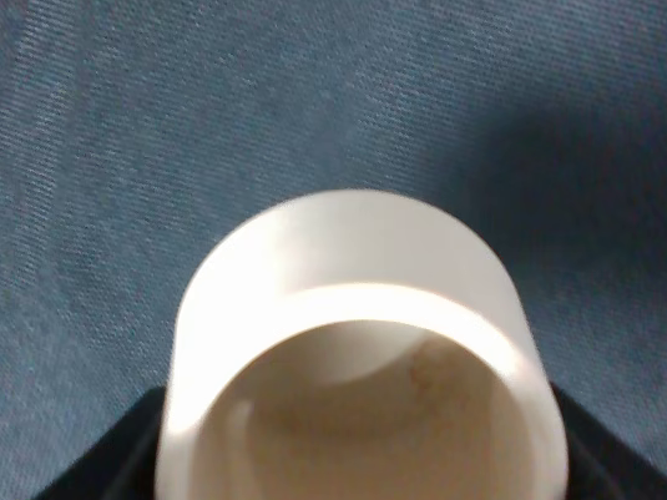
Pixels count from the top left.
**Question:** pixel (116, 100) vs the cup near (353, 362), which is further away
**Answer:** pixel (116, 100)

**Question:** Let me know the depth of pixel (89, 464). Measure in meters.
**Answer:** 0.095

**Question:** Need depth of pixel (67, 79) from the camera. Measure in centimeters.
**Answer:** 22.0

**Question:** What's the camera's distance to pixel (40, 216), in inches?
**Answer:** 9.0

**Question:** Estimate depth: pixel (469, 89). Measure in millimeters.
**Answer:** 220

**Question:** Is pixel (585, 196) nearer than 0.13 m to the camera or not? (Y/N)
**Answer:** N

